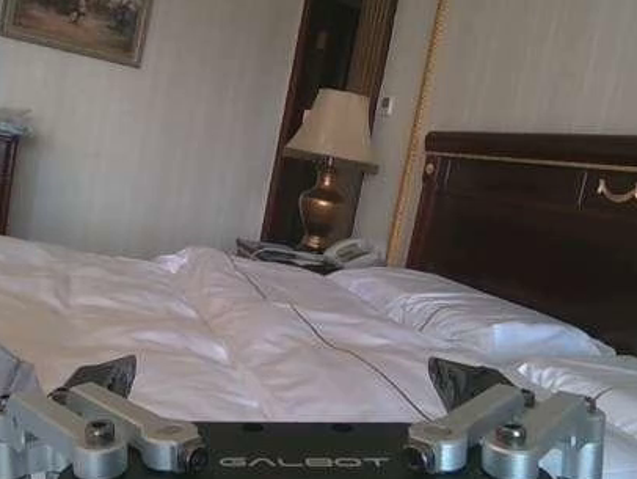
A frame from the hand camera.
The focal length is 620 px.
camera range to the spot at column 411, row 319: 1.74 m
viewer distance to the spot at column 87, row 189: 3.61 m
additional distance the spot at column 383, row 35 beyond the spot at column 311, row 291: 1.36 m
straight-line distance the spot at column 607, row 211 to the spot at column 411, row 319: 0.59 m
Euclidean the spot at column 606, row 121–the spot at column 87, row 189: 2.86 m
range to the spot at column 353, row 73: 3.19 m
the spot at column 607, row 211 camera distance: 1.70 m
